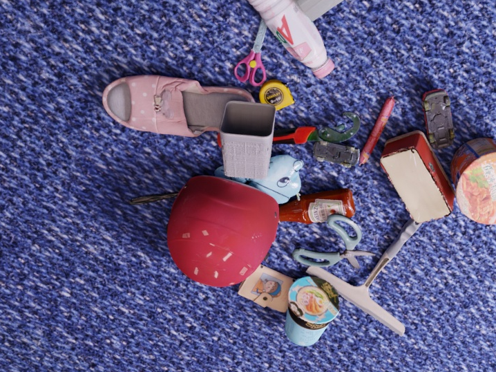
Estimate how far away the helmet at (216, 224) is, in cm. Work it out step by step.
Edge pixels: (167, 229), (277, 229)
Real size across the line of sight ≈ 20.8 cm
Apparent size = 277 - 167 = 110 px
Focal length ≈ 630 px
Depth = focal length × real size / apparent size = 630 × 20.8 / 110 = 119.1 cm
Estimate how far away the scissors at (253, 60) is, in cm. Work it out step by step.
Edge pixels: (260, 21), (259, 86)
Real size across the line of sight ≈ 11.6 cm
Apparent size = √((260 - 259)² + (86 - 21)²) = 65 px
Depth = focal length × real size / apparent size = 630 × 11.6 / 65 = 112.4 cm
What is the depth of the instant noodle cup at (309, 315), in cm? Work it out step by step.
Edge pixels: (310, 276), (310, 345)
Real size across the line of sight ≈ 14.4 cm
Apparent size = 345 - 276 = 69 px
Depth = focal length × real size / apparent size = 630 × 14.4 / 69 = 131.5 cm
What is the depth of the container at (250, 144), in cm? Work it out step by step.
Edge pixels: (248, 102), (248, 179)
Real size across the line of sight ≈ 13.7 cm
Apparent size = 179 - 102 = 77 px
Depth = focal length × real size / apparent size = 630 × 13.7 / 77 = 112.1 cm
